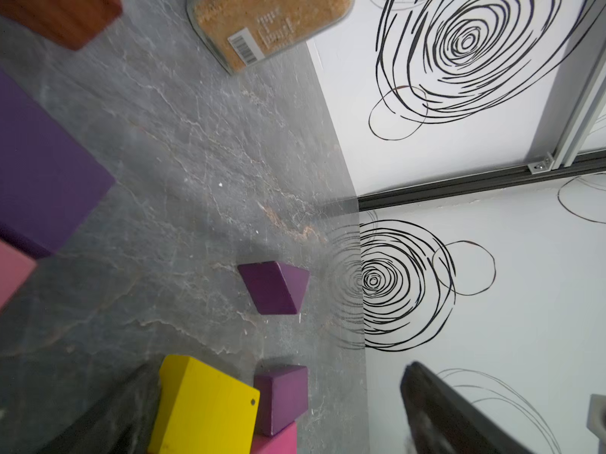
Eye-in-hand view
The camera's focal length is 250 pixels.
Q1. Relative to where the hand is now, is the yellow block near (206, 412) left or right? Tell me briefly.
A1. Left, as far as I can tell.

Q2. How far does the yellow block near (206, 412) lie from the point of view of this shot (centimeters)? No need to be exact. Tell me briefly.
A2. 10 cm, roughly.

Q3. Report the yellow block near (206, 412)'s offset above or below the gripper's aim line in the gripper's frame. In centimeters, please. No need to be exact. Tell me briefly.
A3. Jog 2 cm down.

